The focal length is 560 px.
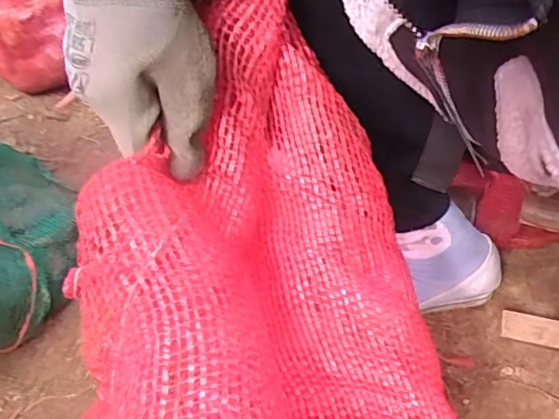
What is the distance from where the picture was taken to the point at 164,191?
1.053 ft

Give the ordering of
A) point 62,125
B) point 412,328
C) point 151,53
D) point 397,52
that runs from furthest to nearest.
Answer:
1. point 62,125
2. point 412,328
3. point 151,53
4. point 397,52

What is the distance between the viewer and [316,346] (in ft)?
1.200

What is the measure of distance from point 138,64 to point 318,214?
13.5cm

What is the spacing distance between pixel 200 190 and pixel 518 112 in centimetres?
20.8

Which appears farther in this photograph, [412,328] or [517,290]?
[517,290]

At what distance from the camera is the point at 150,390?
286 millimetres

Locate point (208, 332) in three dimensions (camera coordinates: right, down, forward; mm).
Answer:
(-35, 64, 295)

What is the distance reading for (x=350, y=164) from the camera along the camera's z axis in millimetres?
370

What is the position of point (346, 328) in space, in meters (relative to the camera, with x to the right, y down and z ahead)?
(0.046, 0.080, 0.366)

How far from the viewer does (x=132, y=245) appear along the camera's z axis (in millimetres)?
310

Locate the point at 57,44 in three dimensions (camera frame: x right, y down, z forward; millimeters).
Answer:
(-383, -285, 1120)

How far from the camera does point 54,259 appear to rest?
79.3 cm

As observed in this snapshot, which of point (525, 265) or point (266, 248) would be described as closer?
point (266, 248)

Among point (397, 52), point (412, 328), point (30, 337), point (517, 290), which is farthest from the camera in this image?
point (30, 337)

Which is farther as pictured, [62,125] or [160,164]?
[62,125]

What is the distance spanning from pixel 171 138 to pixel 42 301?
1.575 feet

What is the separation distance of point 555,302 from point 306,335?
40.6cm

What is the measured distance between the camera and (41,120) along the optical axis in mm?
1161

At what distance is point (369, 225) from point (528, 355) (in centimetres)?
33.8

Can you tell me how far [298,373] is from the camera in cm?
36.9

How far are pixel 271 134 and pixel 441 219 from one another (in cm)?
25.0

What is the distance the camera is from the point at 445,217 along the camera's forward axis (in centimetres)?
55.6
